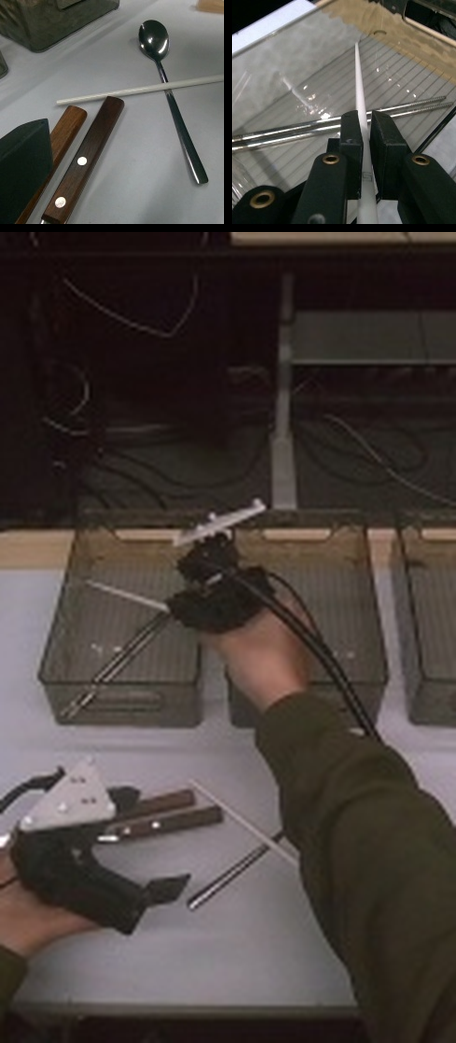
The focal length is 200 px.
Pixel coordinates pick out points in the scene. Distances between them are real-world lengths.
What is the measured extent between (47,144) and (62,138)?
0.056 meters

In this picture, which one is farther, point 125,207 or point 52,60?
point 52,60

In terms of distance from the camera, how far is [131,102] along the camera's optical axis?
179 mm

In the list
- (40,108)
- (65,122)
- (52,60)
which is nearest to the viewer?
(65,122)

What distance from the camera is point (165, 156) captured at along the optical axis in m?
0.147

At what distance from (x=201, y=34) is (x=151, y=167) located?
20.5 centimetres

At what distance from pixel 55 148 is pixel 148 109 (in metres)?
0.083

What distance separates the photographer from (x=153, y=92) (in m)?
0.188

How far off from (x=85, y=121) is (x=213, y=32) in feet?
0.718

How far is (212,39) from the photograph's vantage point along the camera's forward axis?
251 mm

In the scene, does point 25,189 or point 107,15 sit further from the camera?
point 107,15

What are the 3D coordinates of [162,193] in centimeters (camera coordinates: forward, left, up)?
(13.0, -3.4, -5.4)

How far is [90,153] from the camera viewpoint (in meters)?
0.137

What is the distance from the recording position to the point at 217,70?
8.34 inches

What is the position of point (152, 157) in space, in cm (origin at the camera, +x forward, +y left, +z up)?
(14.6, -3.0, -3.3)

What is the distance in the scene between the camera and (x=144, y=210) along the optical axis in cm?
12.4

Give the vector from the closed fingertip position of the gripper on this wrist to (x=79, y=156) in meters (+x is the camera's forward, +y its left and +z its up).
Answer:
(0.023, 0.041, -0.022)

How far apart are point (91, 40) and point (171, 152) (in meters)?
0.157

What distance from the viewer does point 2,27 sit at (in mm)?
219

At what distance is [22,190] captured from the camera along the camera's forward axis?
0.073m

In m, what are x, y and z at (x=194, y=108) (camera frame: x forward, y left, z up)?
(0.177, -0.075, 0.003)

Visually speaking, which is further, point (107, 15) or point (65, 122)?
point (107, 15)

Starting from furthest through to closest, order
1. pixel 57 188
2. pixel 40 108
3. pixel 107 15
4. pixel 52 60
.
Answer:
pixel 107 15
pixel 52 60
pixel 40 108
pixel 57 188

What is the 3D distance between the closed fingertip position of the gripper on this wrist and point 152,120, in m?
0.056

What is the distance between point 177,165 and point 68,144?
0.259ft

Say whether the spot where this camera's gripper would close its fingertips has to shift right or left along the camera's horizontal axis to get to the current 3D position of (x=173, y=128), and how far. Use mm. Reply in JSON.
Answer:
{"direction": "right", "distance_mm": 30}

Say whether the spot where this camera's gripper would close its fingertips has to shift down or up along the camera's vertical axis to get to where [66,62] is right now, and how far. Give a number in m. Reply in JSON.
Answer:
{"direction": "up", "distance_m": 0.058}
